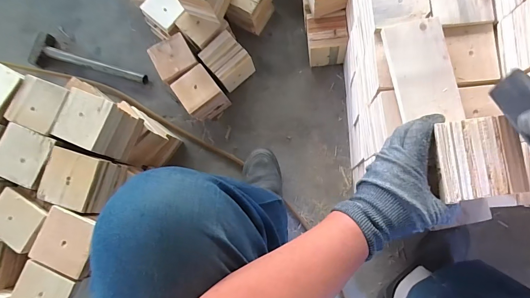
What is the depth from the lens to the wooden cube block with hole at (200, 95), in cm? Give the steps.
Edges: (184, 73), (216, 116)
Physical size across the view ~ 13.3 cm
Size in pixels = sqrt((216 - 184)**2 + (116 - 73)**2) = 54 px
Focal length ~ 310 px
Distance = focal length * physical size / size in pixels = 310 * 13.3 / 54 = 76.4 cm
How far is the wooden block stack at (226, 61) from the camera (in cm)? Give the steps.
Edges: (210, 41), (245, 80)
Physical size across the view ~ 12.9 cm
Size in pixels = sqrt((245 - 210)**2 + (80 - 41)**2) = 52 px
Distance = focal length * physical size / size in pixels = 310 * 12.9 / 52 = 76.9 cm
